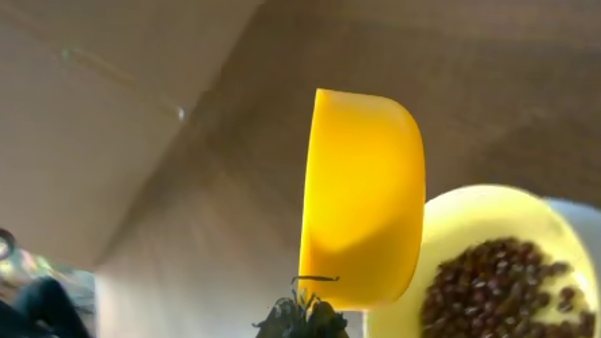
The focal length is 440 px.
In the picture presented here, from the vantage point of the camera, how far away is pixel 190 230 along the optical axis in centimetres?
67.2

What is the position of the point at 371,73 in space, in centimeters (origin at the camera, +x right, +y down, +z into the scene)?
(8.1, -11.0, 50.5)

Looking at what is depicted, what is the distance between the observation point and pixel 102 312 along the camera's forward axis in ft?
2.58

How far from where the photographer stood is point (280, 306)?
8.8cm

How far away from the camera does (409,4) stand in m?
0.51

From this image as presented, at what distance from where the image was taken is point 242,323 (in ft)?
1.55

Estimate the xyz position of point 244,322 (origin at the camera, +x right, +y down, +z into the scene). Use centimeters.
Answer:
(-5.9, 16.2, 47.0)

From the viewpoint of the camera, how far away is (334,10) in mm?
649

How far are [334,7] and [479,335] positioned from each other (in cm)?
53.9

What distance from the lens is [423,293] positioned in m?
0.26

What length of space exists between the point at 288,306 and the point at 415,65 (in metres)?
0.40

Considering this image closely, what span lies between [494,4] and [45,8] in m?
0.74

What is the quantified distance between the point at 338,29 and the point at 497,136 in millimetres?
337

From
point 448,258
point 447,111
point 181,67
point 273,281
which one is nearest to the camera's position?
point 448,258

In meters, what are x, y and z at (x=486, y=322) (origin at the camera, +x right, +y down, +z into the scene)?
(0.098, 0.081, 0.230)

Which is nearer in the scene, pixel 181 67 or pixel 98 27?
pixel 98 27

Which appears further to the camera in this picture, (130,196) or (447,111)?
(130,196)

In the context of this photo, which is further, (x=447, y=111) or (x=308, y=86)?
(x=308, y=86)

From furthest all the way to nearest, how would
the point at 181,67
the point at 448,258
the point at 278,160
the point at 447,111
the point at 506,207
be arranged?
the point at 181,67, the point at 278,160, the point at 447,111, the point at 448,258, the point at 506,207

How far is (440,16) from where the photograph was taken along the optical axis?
0.46 m

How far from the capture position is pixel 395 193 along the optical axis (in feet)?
0.37

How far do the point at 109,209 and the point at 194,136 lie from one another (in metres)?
0.27

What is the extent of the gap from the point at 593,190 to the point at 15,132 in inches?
35.41
